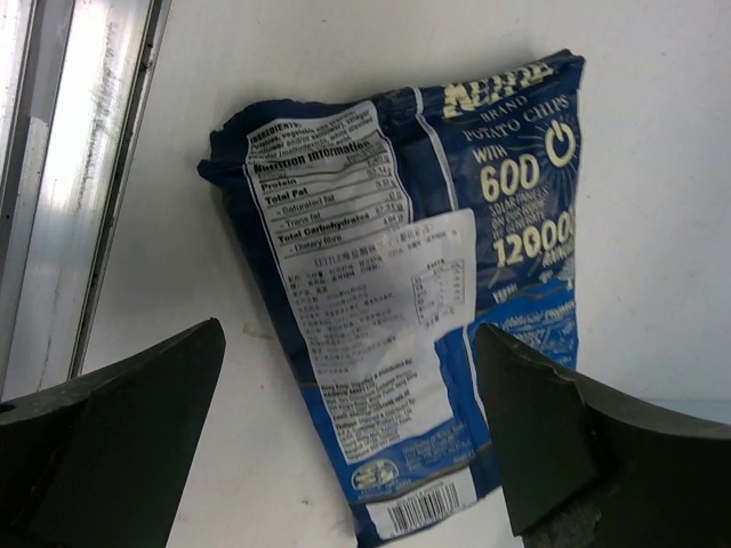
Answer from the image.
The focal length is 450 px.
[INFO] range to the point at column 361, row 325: 0.156 m
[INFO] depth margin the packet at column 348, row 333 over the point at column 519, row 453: 0.051 m
